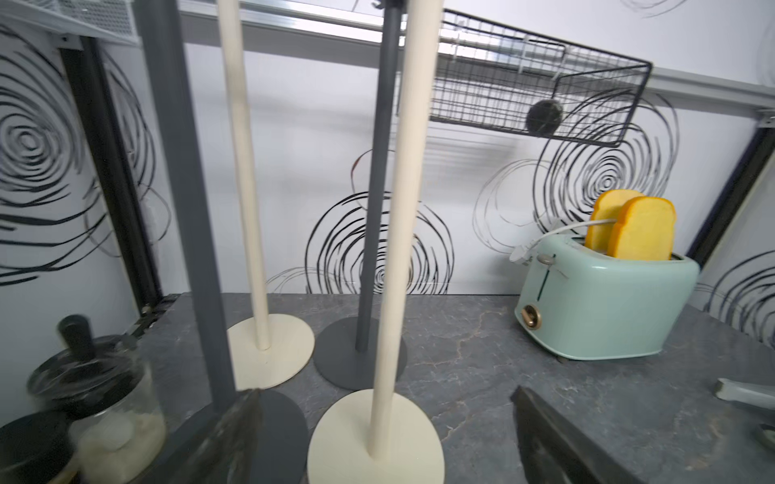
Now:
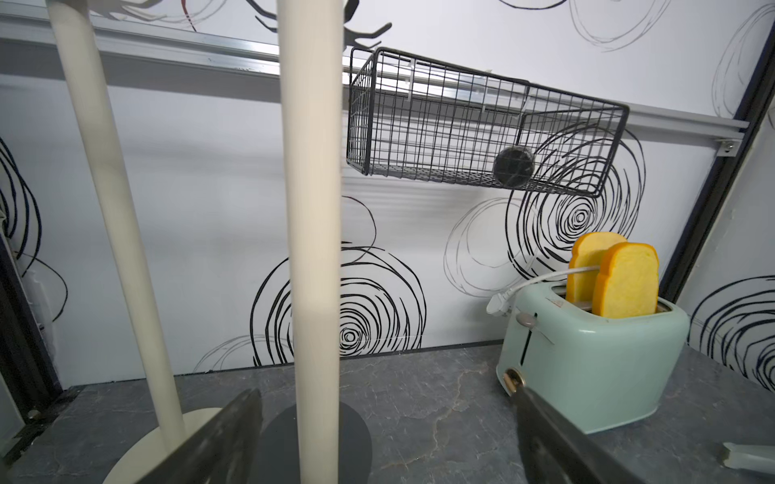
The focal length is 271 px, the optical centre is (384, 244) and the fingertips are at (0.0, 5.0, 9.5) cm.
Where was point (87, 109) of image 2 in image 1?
[231, 53]
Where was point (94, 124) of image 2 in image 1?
[235, 65]
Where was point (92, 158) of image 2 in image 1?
[231, 95]
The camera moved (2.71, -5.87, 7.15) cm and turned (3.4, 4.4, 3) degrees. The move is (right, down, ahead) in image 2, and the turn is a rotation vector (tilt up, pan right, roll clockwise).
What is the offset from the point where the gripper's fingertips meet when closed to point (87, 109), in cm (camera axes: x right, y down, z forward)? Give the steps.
Match in image 1: (231, 53)
Lens distortion: small
Corrected for the turn = (231, 53) rotated by (-3.4, -4.4, -3) degrees = (199, 76)
Shift in x = 199 − 87 = 112 px
Pixels from centre = 199 − 384 = -185 px
Depth = (focal length × move right − pixels from centre × move ahead) / shift = (271 × 2.71 − (-185) × 7.15) / 112 = (734.41 − (-1322.75)) / 112 = 2057.16 / 112 = 18.4 cm
Right of the camera ≈ -20.2 cm
Down from the camera ≈ -8.6 cm
From the fingertips = (right, down, depth) − fingertips = (-20.2, -8.6, 18.4) − (0.0, 5.0, 9.5) = (-20.2, -13.6, 8.9) cm
Between the fingers? no
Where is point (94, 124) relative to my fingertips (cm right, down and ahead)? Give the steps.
Match in image 1: (235, 65)
Lens distortion: small
Corrected for the turn = (235, 65) rotated by (-3.4, -4.4, -3) degrees = (204, 88)
Shift in x = 204 − 94 = 110 px
Pixels from centre = 204 − 384 = -180 px
Depth = (focal length × move right − pixels from centre × move ahead) / shift = (271 × 2.71 − (-180) × 7.15) / 110 = (734.41 − (-1287)) / 110 = 2021.41 / 110 = 18.4 cm
Right of the camera ≈ -19.8 cm
Down from the camera ≈ -7.7 cm
From the fingertips = (right, down, depth) − fingertips = (-19.8, -7.7, 18.4) − (0.0, 5.0, 9.5) = (-19.8, -12.7, 8.9) cm
Between the fingers? no
